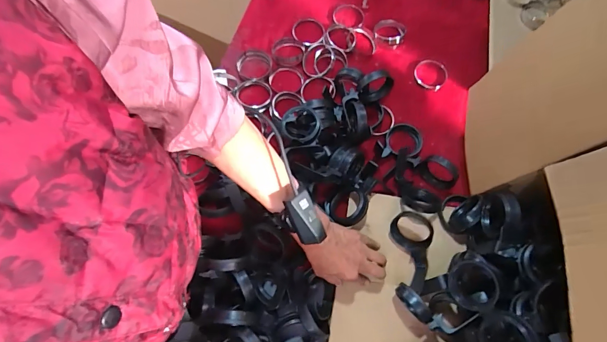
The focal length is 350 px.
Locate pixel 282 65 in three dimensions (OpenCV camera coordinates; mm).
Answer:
(-45, -227, 751)

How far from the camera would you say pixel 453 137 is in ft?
2.34

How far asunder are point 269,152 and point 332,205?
225 mm

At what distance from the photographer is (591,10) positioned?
0.42 metres

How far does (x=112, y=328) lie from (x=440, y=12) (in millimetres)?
894

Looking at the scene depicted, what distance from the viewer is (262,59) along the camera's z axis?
75.3cm

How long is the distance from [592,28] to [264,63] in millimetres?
550

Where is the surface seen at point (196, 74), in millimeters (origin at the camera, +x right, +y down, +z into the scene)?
(-96, -86, 314)

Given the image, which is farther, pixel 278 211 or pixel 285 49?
pixel 285 49

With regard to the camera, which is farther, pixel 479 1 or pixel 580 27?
pixel 479 1

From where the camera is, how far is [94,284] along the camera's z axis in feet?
0.73

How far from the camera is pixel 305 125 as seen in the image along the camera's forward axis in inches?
25.56

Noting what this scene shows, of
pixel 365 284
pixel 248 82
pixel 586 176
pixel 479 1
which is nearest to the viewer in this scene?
pixel 586 176

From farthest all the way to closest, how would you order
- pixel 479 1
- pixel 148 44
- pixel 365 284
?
1. pixel 479 1
2. pixel 365 284
3. pixel 148 44

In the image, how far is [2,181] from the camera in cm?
17.4

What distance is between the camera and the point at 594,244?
0.37 m

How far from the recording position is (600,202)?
0.36 meters

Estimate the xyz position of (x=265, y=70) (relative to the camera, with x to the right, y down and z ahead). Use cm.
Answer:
(-7.8, -21.0, 73.1)

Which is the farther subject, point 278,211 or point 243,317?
point 243,317

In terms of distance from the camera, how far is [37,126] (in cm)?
18.3

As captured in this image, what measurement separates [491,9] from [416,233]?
610 mm

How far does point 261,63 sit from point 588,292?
66.2 centimetres

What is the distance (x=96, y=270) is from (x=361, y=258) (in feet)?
1.29
